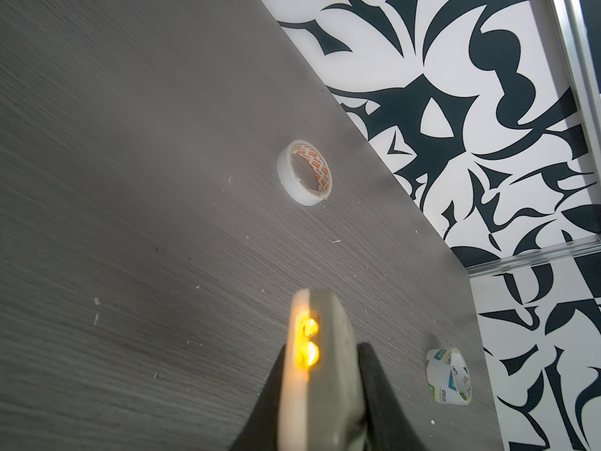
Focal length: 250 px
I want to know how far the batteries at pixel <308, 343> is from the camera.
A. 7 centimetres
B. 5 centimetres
A.
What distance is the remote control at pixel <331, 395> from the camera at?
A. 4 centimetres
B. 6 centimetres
B.
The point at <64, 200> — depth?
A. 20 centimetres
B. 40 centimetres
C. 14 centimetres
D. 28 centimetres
A.
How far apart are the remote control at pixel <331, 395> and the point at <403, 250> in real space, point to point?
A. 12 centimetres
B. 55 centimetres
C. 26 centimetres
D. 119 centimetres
B.
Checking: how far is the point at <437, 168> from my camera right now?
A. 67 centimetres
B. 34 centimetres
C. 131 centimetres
A.
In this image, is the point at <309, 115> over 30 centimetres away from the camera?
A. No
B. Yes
B.
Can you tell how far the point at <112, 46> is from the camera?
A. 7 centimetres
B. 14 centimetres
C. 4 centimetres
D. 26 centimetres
D.
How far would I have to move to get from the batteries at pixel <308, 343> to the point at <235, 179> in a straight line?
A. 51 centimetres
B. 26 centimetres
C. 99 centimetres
B.
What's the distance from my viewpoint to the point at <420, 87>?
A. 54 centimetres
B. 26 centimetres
A.
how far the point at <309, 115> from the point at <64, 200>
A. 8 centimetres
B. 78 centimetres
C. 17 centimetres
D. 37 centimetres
D.
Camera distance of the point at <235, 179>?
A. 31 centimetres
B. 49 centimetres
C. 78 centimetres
A.
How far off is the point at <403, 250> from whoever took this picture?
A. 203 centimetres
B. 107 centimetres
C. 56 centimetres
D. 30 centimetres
C.
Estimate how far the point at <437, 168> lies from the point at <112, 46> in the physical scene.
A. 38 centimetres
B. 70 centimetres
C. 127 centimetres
B.
